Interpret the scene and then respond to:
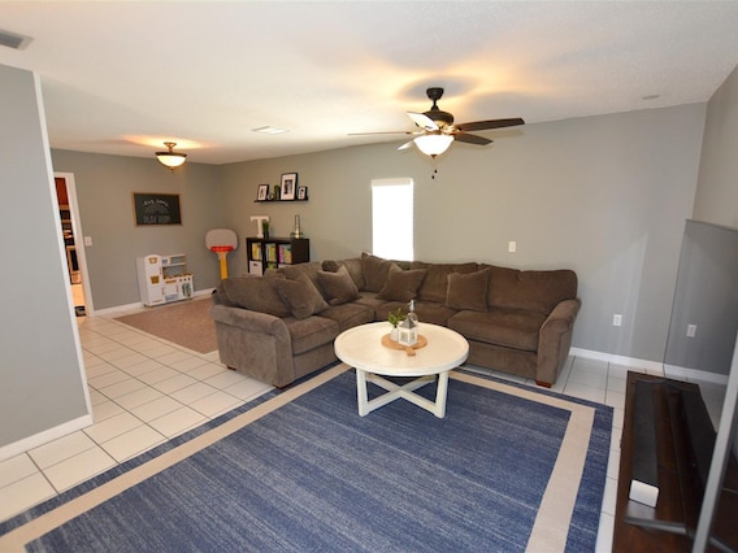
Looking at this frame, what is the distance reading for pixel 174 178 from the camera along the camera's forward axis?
21.2 ft

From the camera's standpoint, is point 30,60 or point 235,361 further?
point 235,361

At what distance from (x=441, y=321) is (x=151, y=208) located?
5.33 meters

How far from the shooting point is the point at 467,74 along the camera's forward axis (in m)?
2.45

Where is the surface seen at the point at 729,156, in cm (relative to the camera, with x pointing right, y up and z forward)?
(239, 80, 239)

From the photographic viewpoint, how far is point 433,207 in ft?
15.1

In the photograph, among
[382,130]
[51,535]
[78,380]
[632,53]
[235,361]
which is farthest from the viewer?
[382,130]

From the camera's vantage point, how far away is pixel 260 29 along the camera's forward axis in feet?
6.04

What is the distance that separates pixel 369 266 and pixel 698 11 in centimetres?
369

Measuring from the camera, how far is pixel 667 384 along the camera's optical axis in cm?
207

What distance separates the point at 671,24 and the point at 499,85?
1024mm

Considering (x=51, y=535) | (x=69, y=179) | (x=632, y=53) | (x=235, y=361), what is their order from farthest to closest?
(x=69, y=179) > (x=235, y=361) > (x=632, y=53) > (x=51, y=535)

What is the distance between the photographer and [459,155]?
170 inches

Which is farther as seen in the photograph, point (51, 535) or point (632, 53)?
point (632, 53)

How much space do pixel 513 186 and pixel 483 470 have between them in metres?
3.00

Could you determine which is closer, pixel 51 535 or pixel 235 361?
pixel 51 535

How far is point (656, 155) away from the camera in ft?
10.9

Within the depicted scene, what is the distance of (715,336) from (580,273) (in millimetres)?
2553

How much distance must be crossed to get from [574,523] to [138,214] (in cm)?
680

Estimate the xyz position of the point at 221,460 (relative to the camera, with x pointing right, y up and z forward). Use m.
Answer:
(-0.95, -1.19, 2.33)

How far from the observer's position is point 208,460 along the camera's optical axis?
2336mm

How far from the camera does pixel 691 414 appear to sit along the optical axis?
1.71 metres

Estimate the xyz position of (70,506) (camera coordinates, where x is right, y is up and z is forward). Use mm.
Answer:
(-1636, -1266, 1986)
